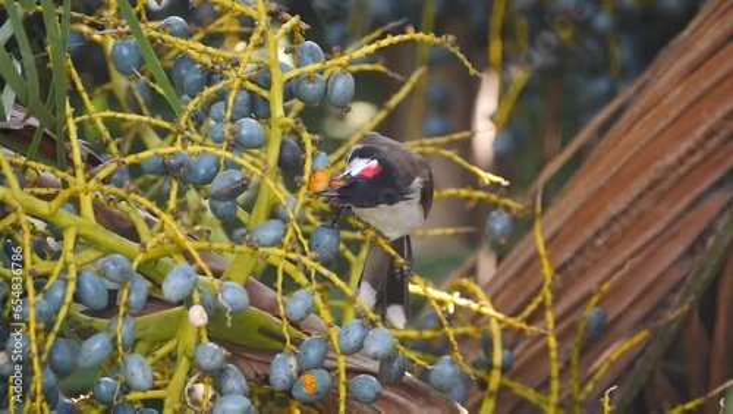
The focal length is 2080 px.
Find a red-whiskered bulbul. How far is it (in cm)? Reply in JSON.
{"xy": [387, 212], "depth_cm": 156.0}
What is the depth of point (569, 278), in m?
1.788
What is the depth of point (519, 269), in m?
1.812
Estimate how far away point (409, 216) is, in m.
1.603
